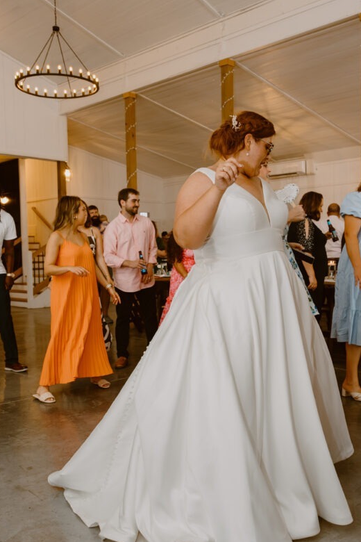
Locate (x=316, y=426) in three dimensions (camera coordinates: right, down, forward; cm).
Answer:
(50, 58, 194)

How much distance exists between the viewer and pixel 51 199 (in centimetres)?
1236

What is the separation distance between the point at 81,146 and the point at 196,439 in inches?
509

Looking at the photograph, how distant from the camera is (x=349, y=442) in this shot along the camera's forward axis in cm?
241

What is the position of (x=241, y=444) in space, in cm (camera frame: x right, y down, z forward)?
(21, 59, 178)

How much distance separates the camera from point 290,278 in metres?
2.10

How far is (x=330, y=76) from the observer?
824 centimetres

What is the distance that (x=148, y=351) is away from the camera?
2.14 m

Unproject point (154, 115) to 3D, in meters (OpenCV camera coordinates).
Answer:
(-0.51, -3.10, 10.68)

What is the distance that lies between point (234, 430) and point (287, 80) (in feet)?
25.4

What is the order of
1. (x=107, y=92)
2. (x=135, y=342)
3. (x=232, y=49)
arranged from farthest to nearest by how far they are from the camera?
(x=107, y=92), (x=232, y=49), (x=135, y=342)

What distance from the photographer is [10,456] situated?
9.38ft

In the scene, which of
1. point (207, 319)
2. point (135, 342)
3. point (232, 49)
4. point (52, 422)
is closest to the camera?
point (207, 319)

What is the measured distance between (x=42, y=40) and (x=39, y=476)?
28.1ft

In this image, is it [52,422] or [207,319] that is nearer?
[207,319]

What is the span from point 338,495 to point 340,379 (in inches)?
97.3

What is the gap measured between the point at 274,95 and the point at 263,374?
795 cm

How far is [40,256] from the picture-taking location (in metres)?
12.4

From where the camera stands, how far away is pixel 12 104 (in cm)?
1027

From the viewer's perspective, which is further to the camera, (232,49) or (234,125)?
(232,49)

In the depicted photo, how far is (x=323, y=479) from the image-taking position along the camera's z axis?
1.92 meters

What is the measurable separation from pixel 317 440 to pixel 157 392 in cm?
61
